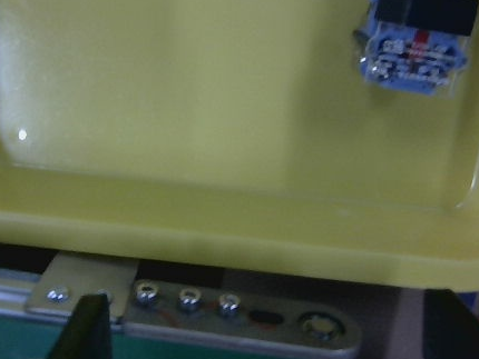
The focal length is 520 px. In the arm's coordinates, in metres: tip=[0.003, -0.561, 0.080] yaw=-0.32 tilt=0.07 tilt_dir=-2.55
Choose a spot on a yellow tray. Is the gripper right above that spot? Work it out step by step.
Yellow tray: pixel (123, 76)
Where the gripper would land: (260, 250)
Offset right in the picture ≈ -0.059 m
Offset up in the picture ≈ 0.065 m
Picture right, in the arm's axes = (cos(yaw), sin(yaw)) = (cos(-0.32), sin(-0.32)) = (0.949, -0.315)
Picture up, in the arm's axes = (-sin(yaw), cos(yaw)) = (0.315, 0.949)
Move = offset right * picture right + offset up * picture up = -0.059 * (0.949, -0.315) + 0.065 * (0.315, 0.949) = (-0.036, 0.080) m
New position = tip + move = (0.003, -0.561) + (-0.036, 0.080) = (-0.033, -0.481) m
Length of the move = sqrt((-0.036)^2 + 0.080^2) = 0.088 m
Lined up (within 0.02 m)? 0.088 >= 0.02, so no
